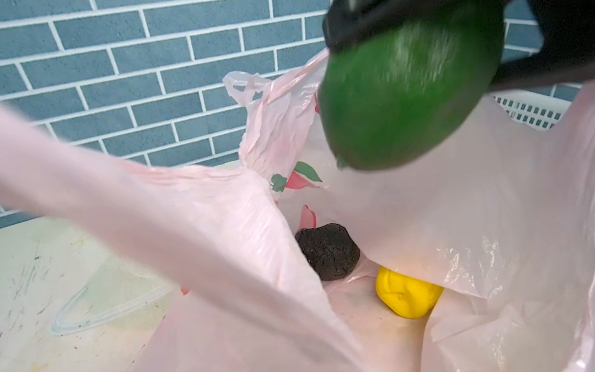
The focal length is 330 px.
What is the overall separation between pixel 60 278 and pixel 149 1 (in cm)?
41.6

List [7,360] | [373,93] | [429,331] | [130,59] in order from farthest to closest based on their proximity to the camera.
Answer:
1. [130,59]
2. [7,360]
3. [429,331]
4. [373,93]

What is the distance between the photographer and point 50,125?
22.14 inches

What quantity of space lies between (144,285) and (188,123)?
0.34 meters

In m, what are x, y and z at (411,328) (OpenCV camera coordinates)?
(0.112, 0.133, 0.312)

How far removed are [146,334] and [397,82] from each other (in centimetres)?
35.0

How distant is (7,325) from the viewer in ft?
1.19

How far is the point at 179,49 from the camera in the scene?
0.61m

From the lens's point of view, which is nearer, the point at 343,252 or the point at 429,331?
the point at 429,331

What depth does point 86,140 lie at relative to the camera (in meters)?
0.59

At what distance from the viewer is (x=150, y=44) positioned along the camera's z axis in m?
0.59

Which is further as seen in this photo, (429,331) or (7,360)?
(7,360)

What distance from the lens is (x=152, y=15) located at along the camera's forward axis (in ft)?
1.89

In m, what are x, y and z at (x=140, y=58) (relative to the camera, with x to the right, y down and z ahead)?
(-0.265, -0.194, 0.586)

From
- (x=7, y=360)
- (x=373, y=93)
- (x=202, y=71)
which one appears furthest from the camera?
(x=202, y=71)

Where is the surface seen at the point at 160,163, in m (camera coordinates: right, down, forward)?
(-0.271, -0.037, 0.660)

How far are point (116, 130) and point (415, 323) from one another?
571 mm

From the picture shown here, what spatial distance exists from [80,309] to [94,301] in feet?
0.05

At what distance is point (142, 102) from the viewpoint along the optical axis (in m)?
0.61

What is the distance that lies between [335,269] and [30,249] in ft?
1.52

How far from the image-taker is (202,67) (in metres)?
0.63

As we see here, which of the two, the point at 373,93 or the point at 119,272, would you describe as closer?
the point at 373,93

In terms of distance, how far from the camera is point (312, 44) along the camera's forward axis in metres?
0.71
